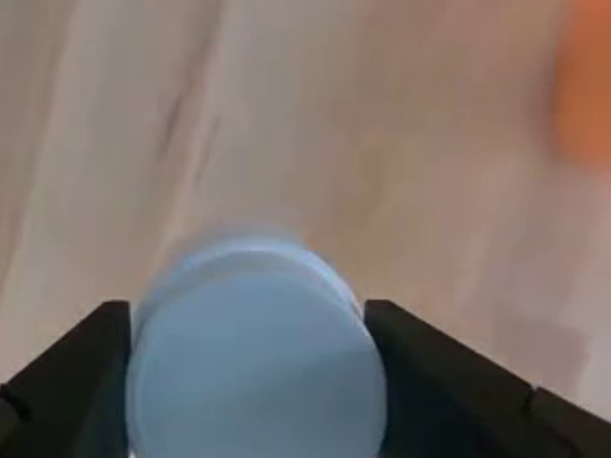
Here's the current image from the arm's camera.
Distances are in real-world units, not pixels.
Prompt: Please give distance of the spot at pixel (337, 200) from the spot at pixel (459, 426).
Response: 14.4 cm

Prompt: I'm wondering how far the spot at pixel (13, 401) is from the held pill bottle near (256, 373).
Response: 3.4 cm

